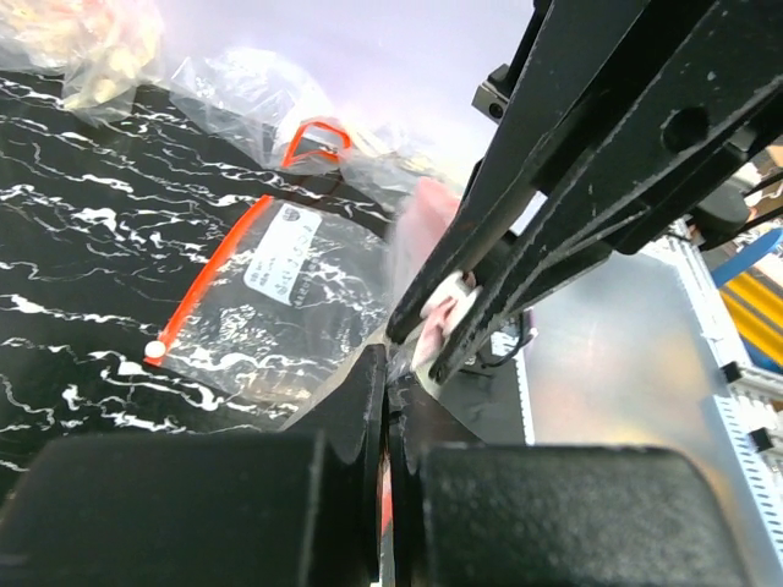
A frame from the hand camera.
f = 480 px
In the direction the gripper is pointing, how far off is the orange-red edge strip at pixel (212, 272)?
Looks like 0.272 m.
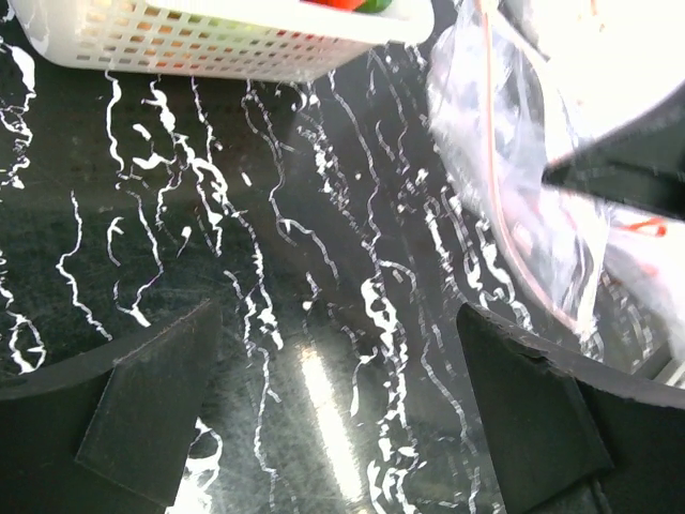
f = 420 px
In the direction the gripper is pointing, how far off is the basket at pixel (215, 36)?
Looks like 0.158 m.
